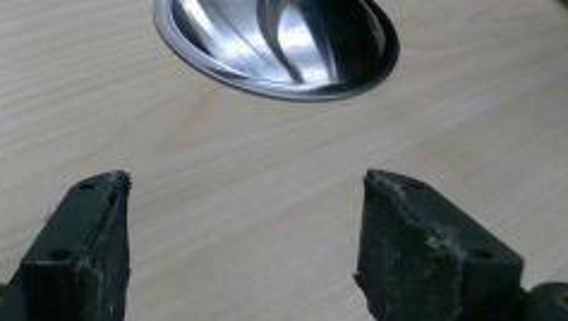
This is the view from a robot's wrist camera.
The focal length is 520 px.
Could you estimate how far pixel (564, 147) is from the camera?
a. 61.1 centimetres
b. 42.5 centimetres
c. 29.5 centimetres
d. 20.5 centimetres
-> c
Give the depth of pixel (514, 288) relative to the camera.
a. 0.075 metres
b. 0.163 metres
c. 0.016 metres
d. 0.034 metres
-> a
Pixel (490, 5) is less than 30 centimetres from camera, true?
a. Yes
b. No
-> b
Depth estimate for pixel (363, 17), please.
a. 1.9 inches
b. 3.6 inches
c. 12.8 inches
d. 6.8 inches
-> c
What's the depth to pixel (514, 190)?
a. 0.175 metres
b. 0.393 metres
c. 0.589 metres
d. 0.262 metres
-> d
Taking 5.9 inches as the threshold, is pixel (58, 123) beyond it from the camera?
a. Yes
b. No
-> a
